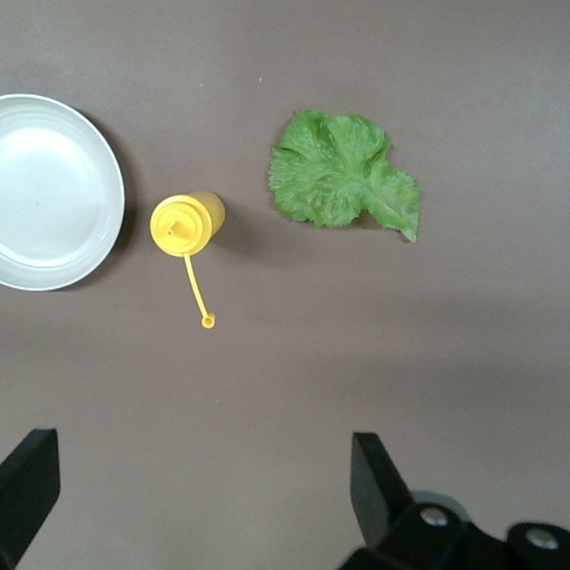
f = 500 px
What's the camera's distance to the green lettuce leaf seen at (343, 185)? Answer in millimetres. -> 492
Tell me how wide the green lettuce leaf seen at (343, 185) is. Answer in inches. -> 5.7
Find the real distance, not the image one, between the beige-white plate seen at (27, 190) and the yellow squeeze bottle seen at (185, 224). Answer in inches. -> 9.6
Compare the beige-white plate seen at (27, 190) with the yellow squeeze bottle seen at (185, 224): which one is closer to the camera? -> yellow squeeze bottle
